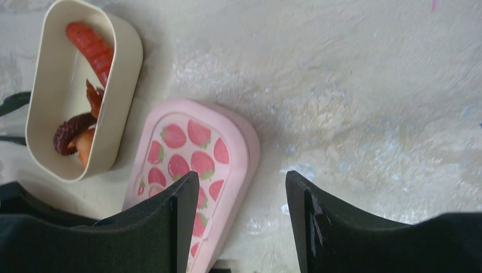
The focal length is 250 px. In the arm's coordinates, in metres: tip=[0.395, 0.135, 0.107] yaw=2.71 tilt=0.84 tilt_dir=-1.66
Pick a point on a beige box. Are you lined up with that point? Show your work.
Beige box: pixel (128, 68)
Going straight down, the gripper lands at: (277, 163)
Gap right in the picture ≈ -0.146 m
Gap up in the picture ≈ 0.094 m
Picture right, in the arm's axes = (cos(yaw), sin(yaw)) = (cos(2.71), sin(2.71)) = (-0.908, 0.418)
Picture up, in the arm's axes = (-sin(yaw), cos(yaw)) = (-0.418, -0.908)
Move = gap right × picture right + gap up × picture up = -0.146 × (-0.908, 0.418) + 0.094 × (-0.418, -0.908) = (0.093, -0.146) m
New position = tip + move = (0.395, 0.135) + (0.093, -0.146) = (0.488, -0.011) m
Length of the move = √(0.093² + (-0.146)²) = 0.173 m
Lined up (within 0.02 m)? 0.173 ≥ 0.02, so no
